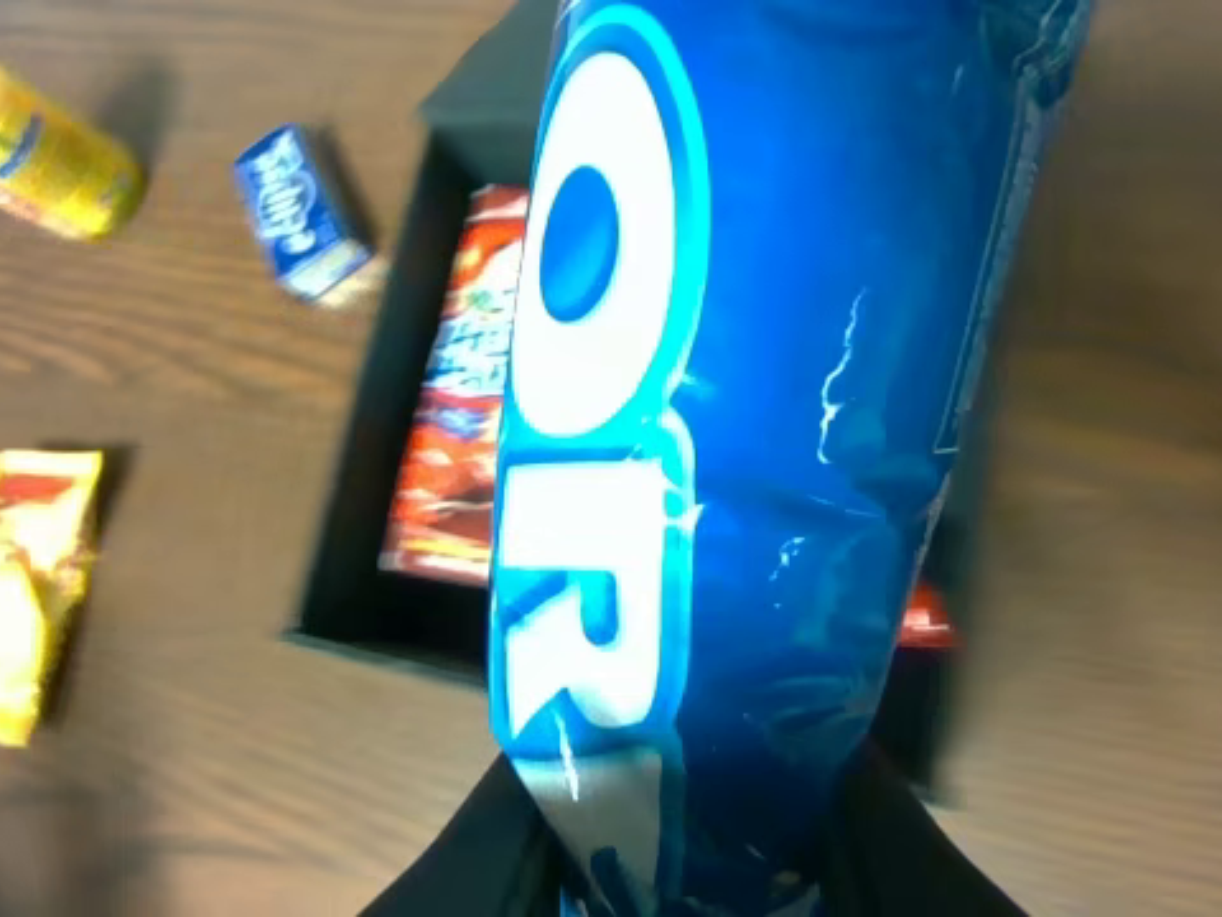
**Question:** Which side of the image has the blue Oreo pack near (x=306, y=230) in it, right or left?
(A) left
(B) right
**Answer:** (A) left

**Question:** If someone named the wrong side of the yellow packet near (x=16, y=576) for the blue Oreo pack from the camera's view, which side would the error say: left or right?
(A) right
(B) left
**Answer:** (B) left

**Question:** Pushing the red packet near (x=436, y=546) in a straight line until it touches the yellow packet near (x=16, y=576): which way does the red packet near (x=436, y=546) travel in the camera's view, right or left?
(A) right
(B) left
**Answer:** (B) left

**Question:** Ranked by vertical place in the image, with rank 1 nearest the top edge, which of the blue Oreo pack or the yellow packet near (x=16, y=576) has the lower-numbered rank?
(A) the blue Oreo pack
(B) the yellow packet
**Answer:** (A) the blue Oreo pack

